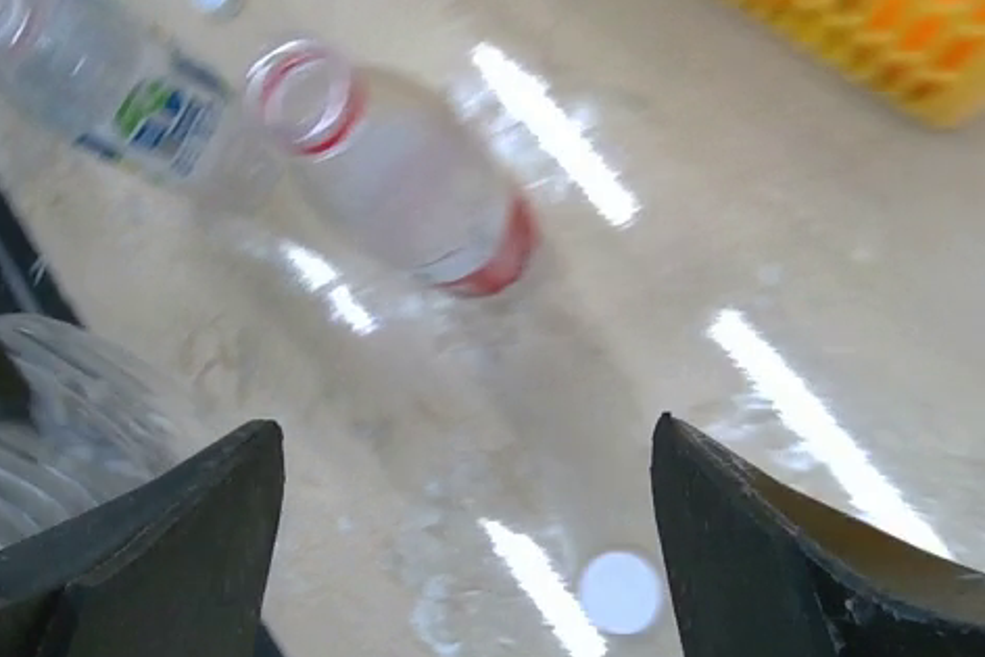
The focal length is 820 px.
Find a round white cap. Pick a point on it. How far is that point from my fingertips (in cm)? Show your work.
Where the fingertips would meet: pixel (463, 436), depth ≈ 14.9 cm
Round white cap: pixel (618, 585), depth ≈ 40.0 cm
Ahead = object depth − fingertip depth = 40.0 − 14.9 = 25.1 cm
Right of the fingertips ≈ 7.3 cm
Down from the fingertips ≈ 10.3 cm
Distance = √(ahead² + right² + down²) = √(25.1² + 7.3² + 10.3²) = 28.1 cm
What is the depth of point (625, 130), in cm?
42.7
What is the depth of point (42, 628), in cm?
6.6
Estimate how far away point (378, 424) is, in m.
0.446
